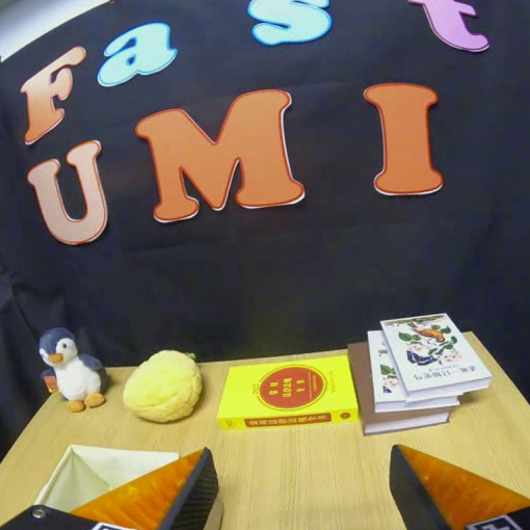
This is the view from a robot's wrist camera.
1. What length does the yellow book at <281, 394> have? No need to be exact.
26 cm.
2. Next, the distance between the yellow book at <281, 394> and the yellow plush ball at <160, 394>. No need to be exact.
Roughly 24 cm in a straight line.
